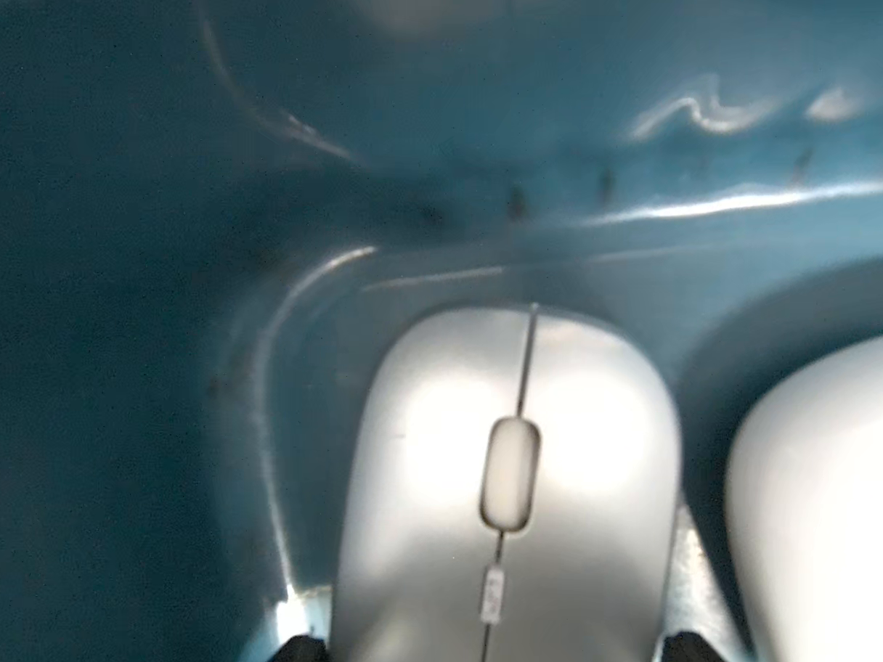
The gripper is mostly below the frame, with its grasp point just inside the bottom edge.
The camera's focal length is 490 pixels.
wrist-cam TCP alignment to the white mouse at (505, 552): right 3 mm; up 30 mm
